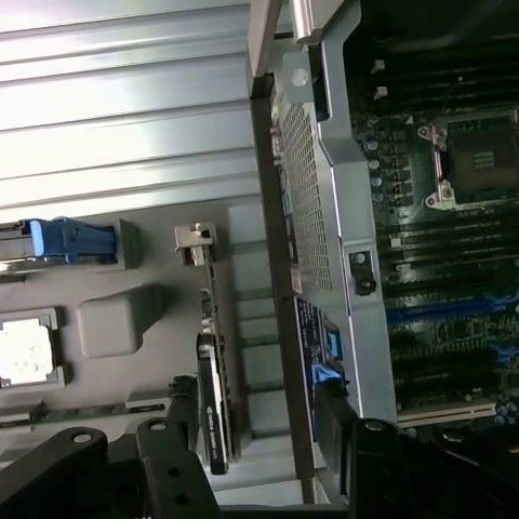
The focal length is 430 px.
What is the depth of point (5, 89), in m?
0.356
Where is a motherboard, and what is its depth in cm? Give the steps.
Pixel: (478, 195)
Opposite edges: (464, 49), (464, 420)
Span in the image = 420 − 49 = 371 px
Actual span ≈ 29.6 cm
Distance from the camera = focal length × actual span / span in the image = 430 × 29.6 / 371 = 34.3 cm
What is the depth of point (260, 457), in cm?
36.3
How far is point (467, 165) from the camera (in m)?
0.340
